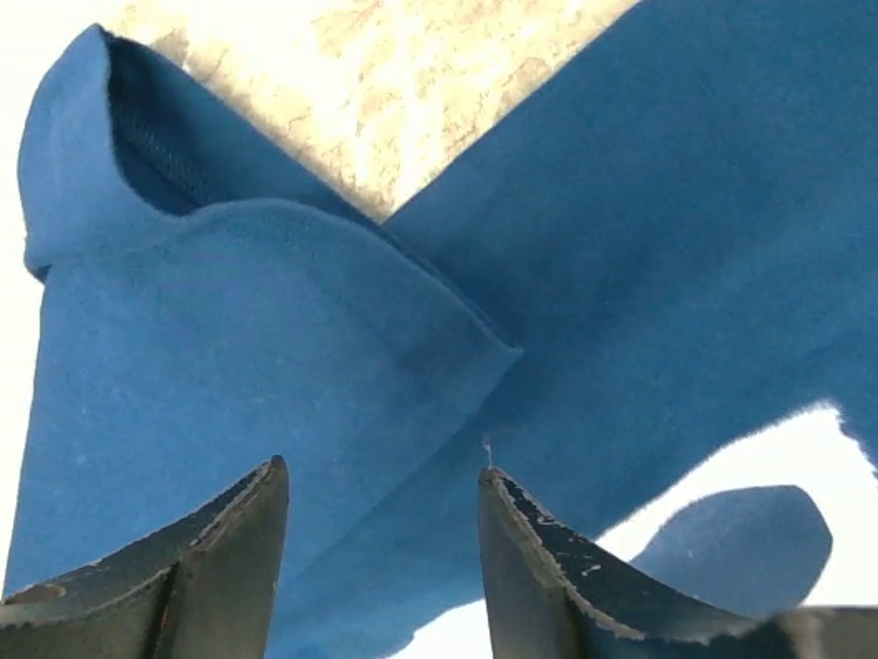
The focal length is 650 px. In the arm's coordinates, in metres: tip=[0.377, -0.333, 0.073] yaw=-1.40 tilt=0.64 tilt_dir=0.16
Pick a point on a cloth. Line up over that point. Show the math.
Cloth: pixel (681, 256)
Spot straight below the gripper: (388, 417)
Offset right in the image ≈ 0.085 m
Offset up in the image ≈ 0.050 m
Image right, in the arm's axes = (cos(yaw), sin(yaw)) = (cos(-1.40), sin(-1.40)) = (0.170, -0.985)
Image up, in the arm's axes = (-sin(yaw), cos(yaw)) = (0.985, 0.170)
Move = offset right × image right + offset up × image up = 0.085 × (0.170, -0.985) + 0.050 × (0.985, 0.170) = (0.064, -0.075) m
New position = tip + move = (0.377, -0.333) + (0.064, -0.075) = (0.441, -0.408) m
Length of the move = √(0.064² + (-0.075)²) = 0.099 m
Lined up before moving (within 0.02 m)? 0.099 ≥ 0.02, so no
